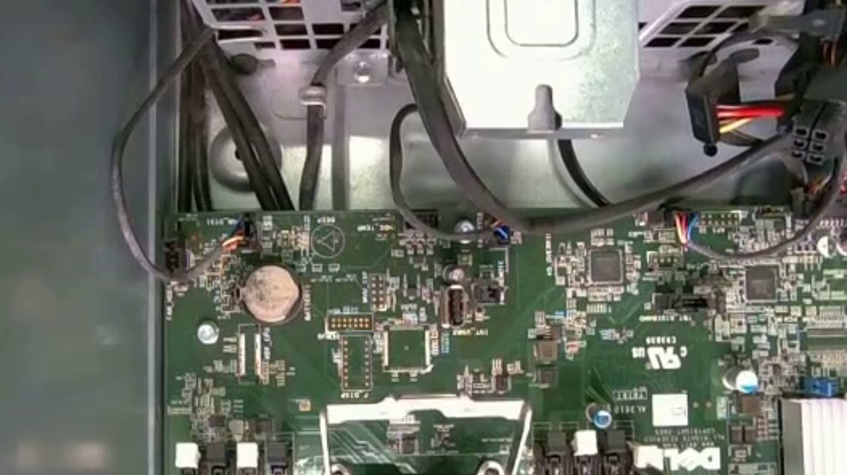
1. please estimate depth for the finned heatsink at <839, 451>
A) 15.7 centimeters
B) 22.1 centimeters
B
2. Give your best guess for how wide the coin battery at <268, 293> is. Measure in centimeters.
2.0 centimeters
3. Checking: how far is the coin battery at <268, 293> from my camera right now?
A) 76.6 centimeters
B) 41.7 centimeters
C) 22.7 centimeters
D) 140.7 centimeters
C
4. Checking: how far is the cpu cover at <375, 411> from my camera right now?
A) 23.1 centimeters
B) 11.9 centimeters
A
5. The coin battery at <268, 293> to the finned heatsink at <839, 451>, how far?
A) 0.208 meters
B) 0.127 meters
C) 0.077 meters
A
